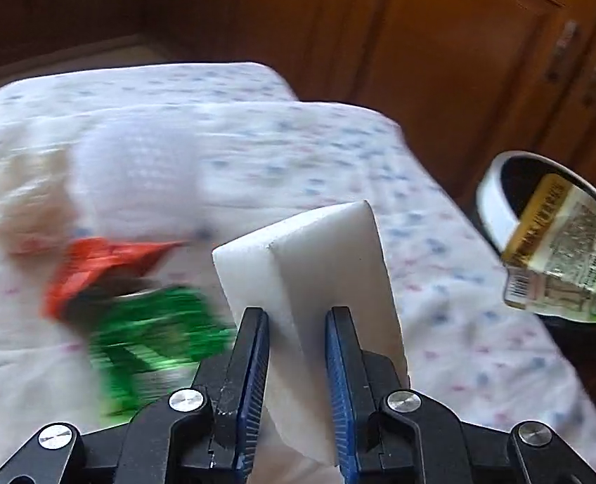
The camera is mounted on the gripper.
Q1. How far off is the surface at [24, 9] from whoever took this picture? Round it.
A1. 102 centimeters

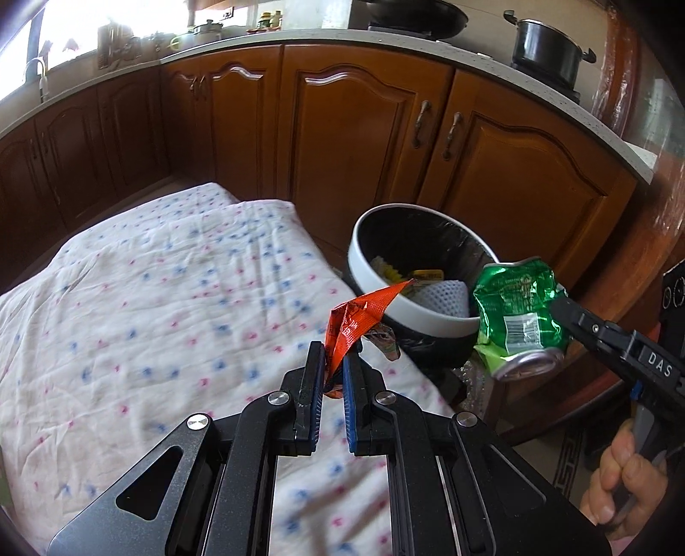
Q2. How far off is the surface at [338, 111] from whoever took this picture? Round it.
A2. 55 centimeters

